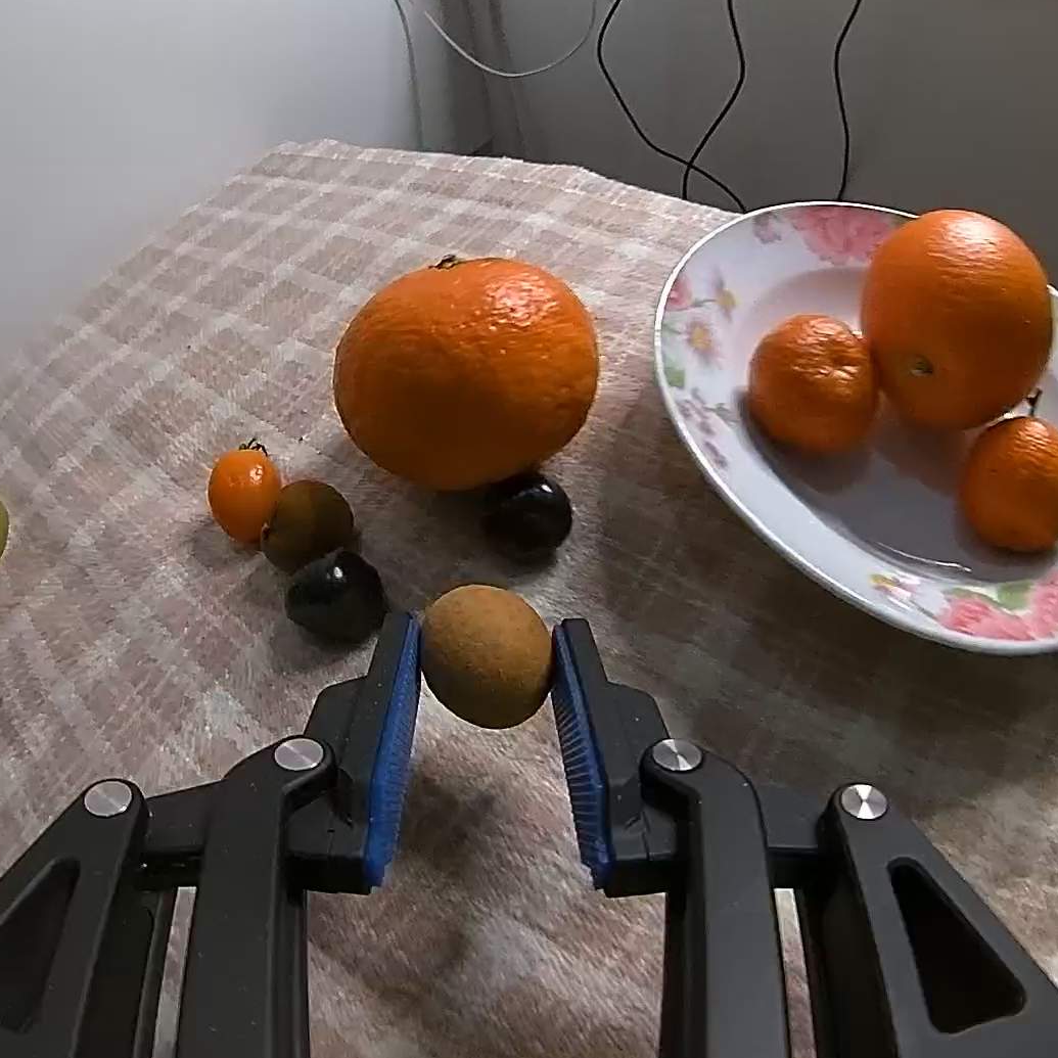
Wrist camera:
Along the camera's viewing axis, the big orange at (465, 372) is 14.6 cm out.
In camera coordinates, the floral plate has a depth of 15.1 cm.
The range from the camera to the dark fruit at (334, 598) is 15.4 cm.
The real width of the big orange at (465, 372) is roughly 7.1 cm.
